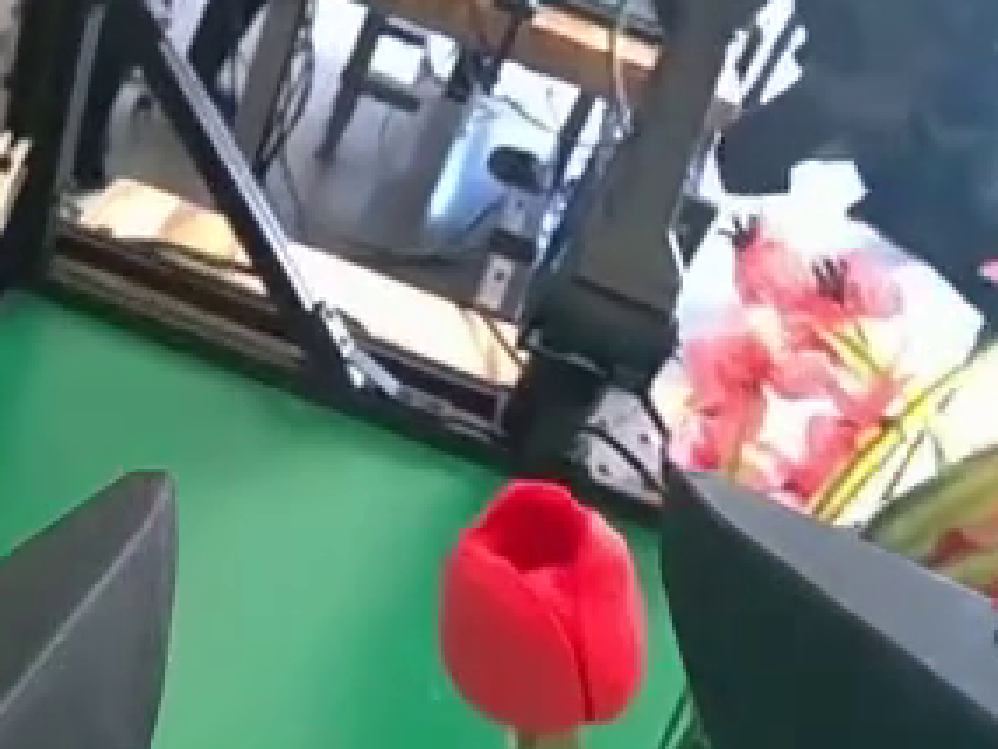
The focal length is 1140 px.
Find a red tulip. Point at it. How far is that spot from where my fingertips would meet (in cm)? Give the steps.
Where the fingertips would meet: at (451, 528), depth ≈ 10.9 cm
Red tulip: at (537, 586), depth ≈ 17.3 cm
Forward = object depth − fingertip depth = 17.3 − 10.9 = 6.4 cm
Right of the fingertips ≈ 1.9 cm
Down from the fingertips ≈ 2.0 cm
Distance = √(forward² + right² + down²) = √(6.4² + 1.9² + 2.0²) = 7.0 cm
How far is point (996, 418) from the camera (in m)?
0.239
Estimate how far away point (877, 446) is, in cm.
25.1
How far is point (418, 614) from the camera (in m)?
0.616
